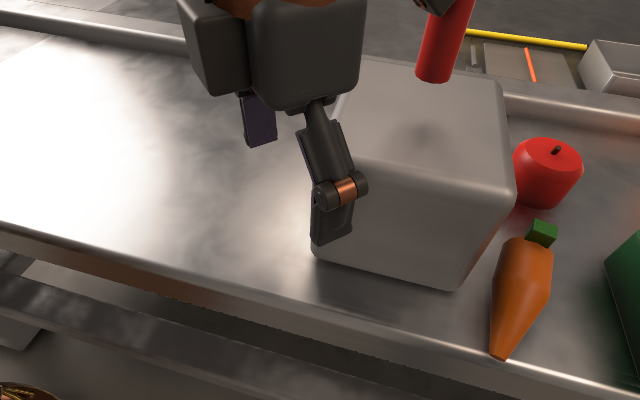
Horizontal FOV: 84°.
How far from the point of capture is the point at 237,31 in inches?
5.98

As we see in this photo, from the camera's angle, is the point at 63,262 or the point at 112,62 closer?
the point at 63,262

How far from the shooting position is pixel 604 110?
0.482m

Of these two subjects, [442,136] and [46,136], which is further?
[46,136]

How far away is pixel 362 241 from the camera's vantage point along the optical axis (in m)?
0.294

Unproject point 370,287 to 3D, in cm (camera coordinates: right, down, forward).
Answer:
(4.5, 7.9, 32.1)

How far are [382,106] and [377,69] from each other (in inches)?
2.37

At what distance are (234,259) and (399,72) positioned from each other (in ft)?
0.752

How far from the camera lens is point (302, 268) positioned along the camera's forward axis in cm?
33.2

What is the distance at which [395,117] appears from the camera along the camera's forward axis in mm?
275

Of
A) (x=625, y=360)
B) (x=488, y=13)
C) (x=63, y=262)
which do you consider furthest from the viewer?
(x=488, y=13)

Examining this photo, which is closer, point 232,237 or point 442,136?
point 442,136

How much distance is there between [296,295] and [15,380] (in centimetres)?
100.5

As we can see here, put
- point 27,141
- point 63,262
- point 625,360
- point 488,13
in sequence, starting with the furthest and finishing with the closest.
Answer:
1. point 488,13
2. point 27,141
3. point 63,262
4. point 625,360

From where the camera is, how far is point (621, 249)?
1.065ft

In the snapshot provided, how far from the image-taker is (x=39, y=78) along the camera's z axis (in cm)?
53.5

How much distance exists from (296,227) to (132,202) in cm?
17.7

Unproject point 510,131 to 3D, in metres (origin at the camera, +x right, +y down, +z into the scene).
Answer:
(0.261, -0.094, 0.490)

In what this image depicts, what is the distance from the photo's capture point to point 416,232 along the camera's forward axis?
10.56 inches

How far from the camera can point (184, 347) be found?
726mm

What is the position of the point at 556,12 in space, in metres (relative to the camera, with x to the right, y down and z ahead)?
(0.530, -0.420, 0.802)

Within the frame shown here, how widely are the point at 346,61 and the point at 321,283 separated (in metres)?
0.209

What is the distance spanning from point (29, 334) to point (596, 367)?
47.35 inches
